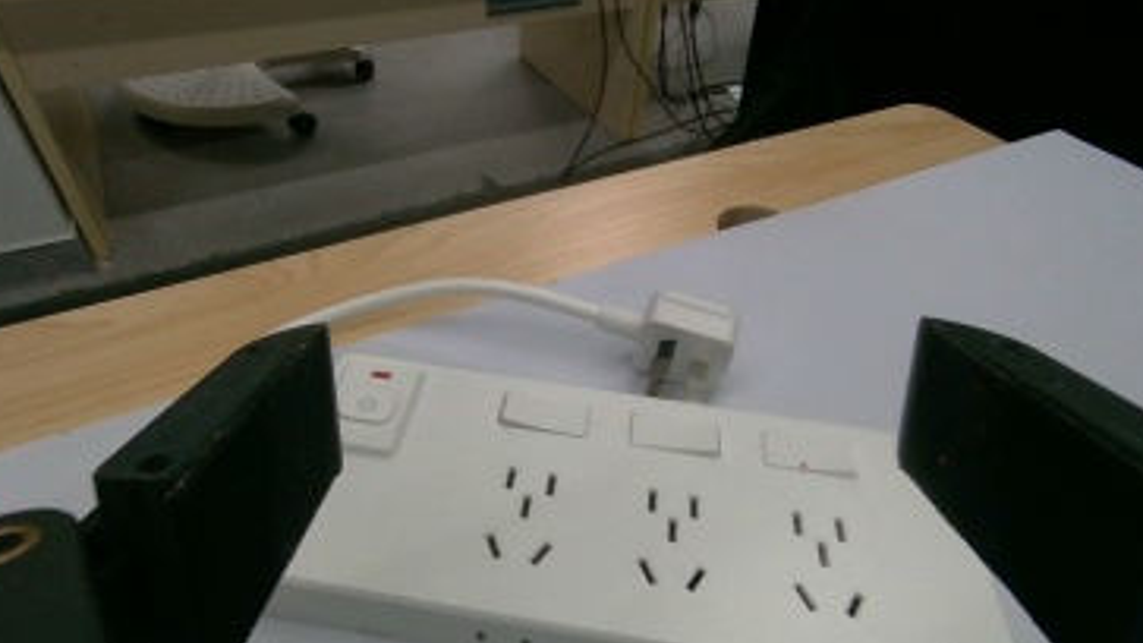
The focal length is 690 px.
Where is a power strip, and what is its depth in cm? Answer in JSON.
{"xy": [659, 543], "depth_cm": 19.9}
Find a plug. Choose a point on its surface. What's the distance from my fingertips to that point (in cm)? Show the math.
Where the fingertips would meet: pixel (604, 360), depth ≈ 11.4 cm
Plug: pixel (691, 326), depth ≈ 25.5 cm
Ahead = object depth − fingertip depth = 25.5 − 11.4 = 14.1 cm
Right of the fingertips ≈ 4.4 cm
Down from the fingertips ≈ -0.4 cm
Straight-line distance = √(ahead² + right² + down²) = √(14.1² + 4.4² + (-0.4)²) = 14.8 cm
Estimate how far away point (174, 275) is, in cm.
130.4
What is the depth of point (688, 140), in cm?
174.6
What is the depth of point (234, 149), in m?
1.640
